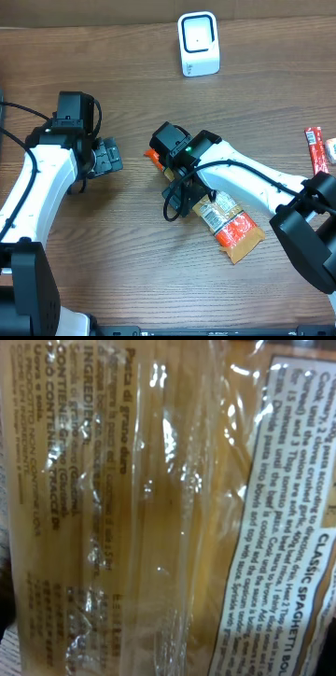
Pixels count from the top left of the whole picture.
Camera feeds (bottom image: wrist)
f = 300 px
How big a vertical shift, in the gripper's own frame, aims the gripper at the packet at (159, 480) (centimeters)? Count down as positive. -5.0
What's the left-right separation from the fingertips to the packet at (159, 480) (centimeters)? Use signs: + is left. -0.3
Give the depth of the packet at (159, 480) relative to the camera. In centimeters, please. 6.2
